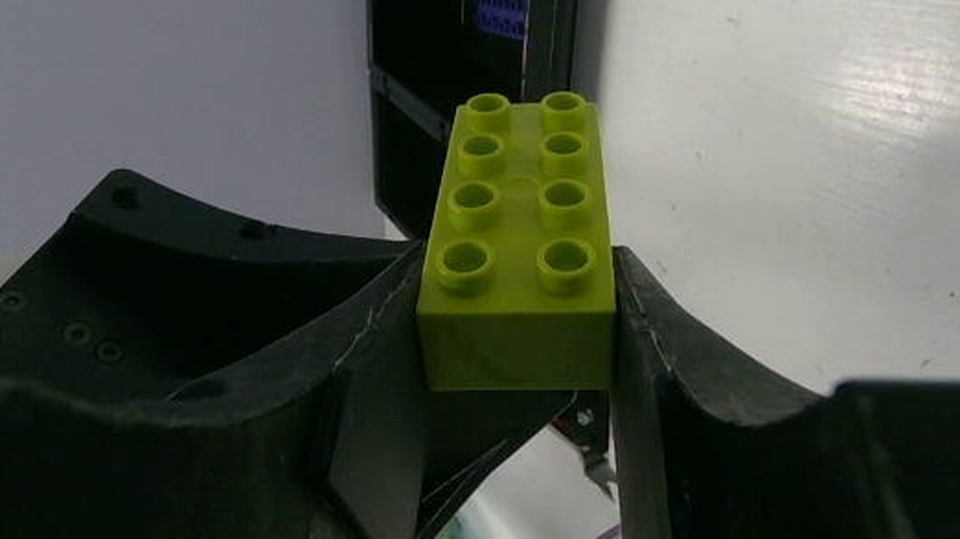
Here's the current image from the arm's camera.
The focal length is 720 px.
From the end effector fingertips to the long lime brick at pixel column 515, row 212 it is 0.015 metres.
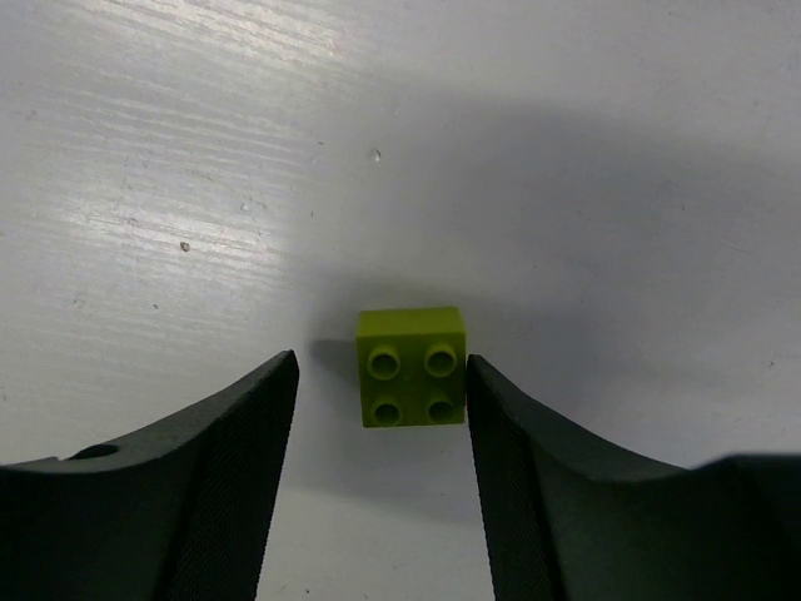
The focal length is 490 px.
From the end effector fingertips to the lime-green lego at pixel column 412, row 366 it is 0.014 metres.
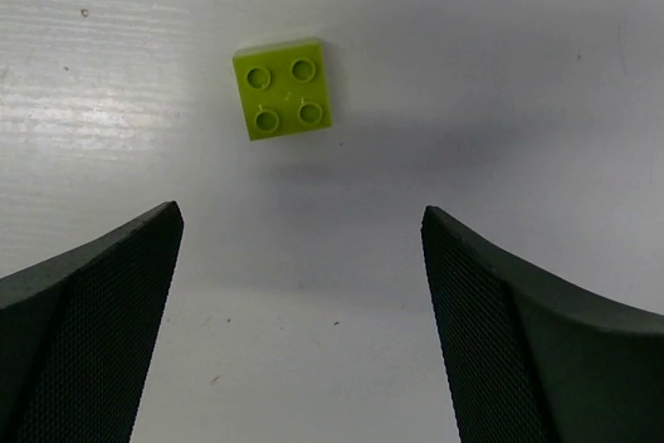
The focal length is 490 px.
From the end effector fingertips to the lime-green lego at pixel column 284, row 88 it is 0.050 metres.
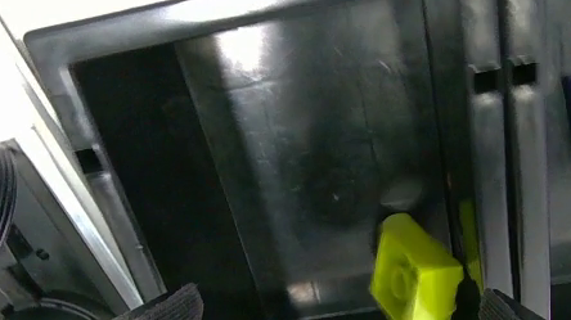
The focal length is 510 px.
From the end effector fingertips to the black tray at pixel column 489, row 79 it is 0.073 metres.
